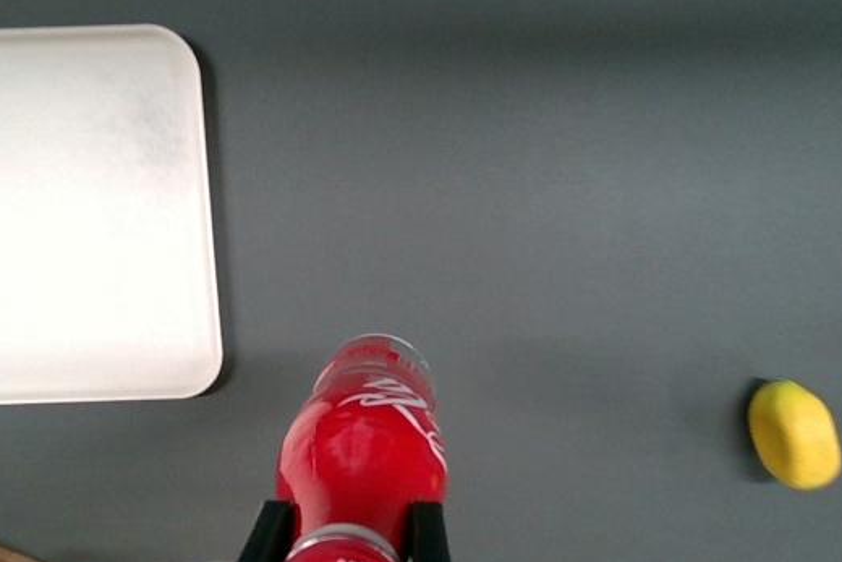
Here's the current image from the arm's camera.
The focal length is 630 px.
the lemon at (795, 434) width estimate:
0.061 m
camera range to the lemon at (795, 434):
0.448 m
